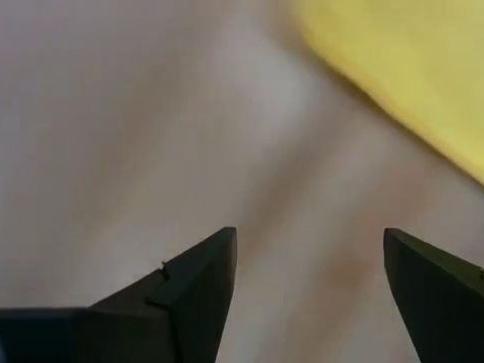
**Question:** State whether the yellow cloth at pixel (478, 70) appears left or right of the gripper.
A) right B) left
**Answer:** A

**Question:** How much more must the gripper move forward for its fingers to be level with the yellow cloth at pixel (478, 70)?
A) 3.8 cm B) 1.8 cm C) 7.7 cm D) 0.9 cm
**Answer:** C

